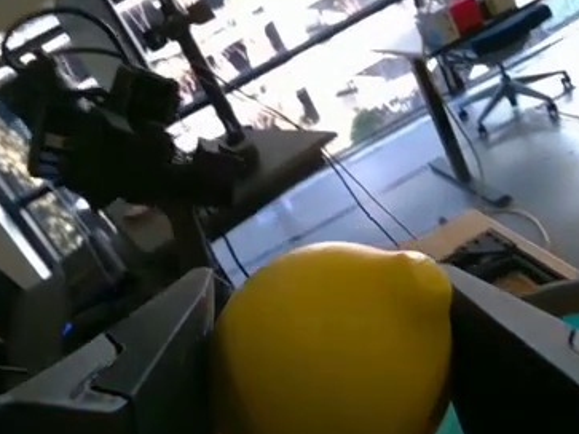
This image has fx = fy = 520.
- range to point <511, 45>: 2.76m.
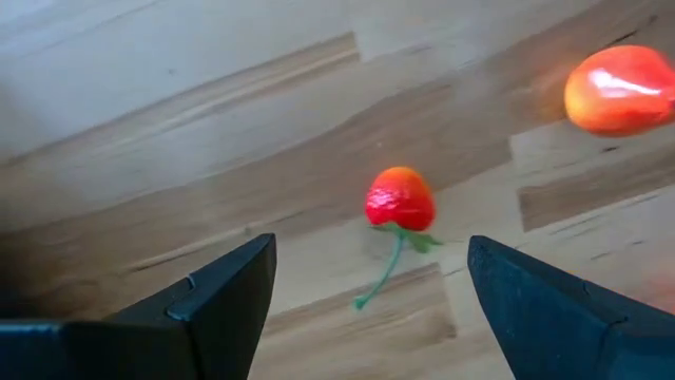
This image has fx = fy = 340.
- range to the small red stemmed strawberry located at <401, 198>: 0.13m.
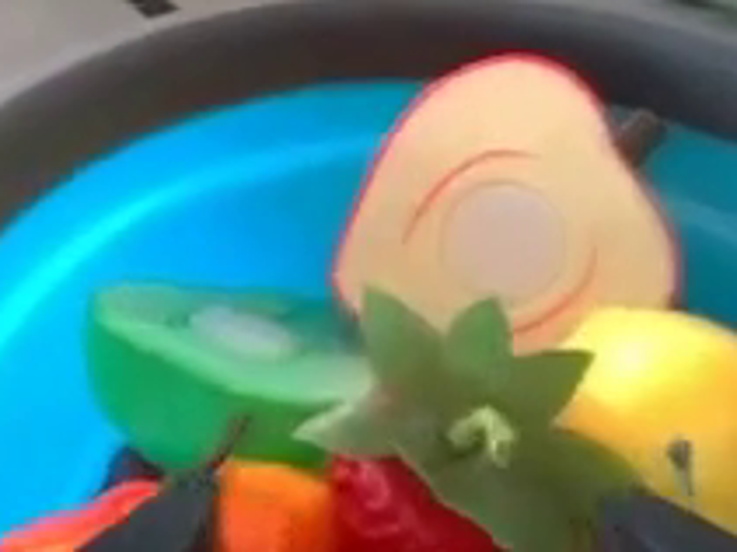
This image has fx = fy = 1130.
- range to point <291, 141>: 0.21m.
